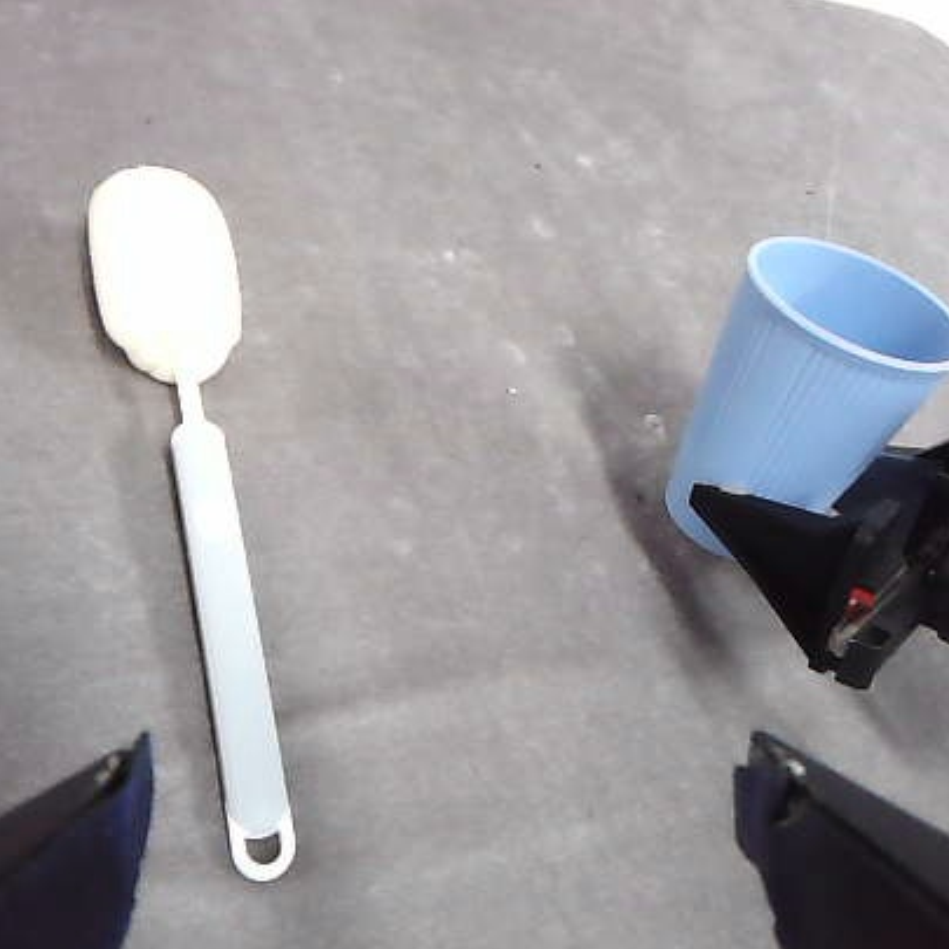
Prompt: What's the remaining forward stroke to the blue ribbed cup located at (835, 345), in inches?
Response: 9.0 inches.

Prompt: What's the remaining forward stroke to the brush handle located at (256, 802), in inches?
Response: 6.4 inches.

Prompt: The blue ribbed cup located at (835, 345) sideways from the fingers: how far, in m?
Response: Right 0.123 metres.

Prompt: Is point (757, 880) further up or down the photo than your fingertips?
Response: Down.

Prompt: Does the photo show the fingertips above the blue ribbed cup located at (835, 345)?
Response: No.

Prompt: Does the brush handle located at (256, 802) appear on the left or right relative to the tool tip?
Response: Left.

